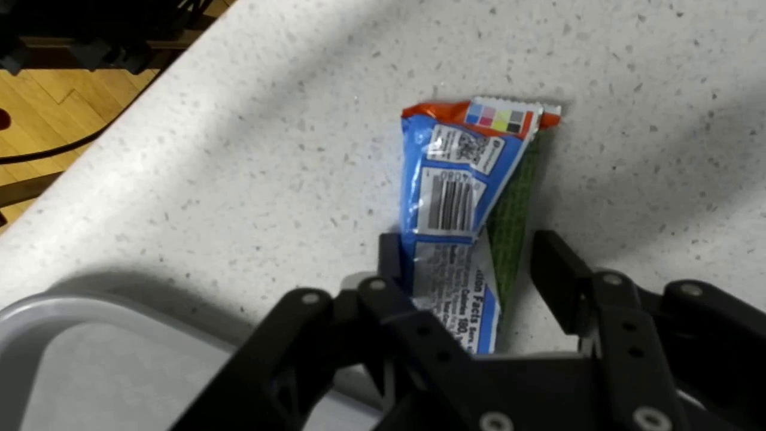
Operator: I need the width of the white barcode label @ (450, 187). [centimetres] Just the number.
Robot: 1.9
